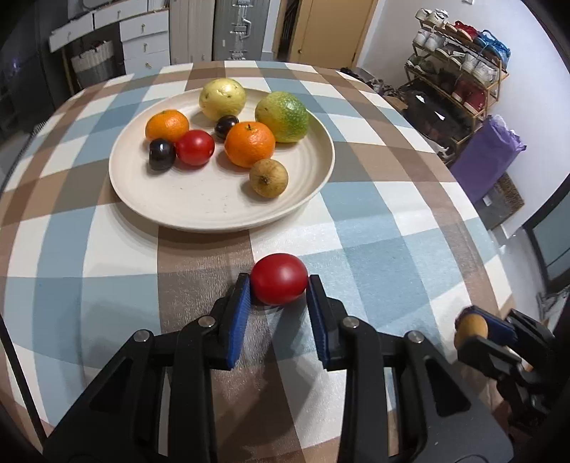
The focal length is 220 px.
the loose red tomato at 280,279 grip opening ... 32 millimeters
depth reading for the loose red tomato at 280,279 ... 111 millimeters
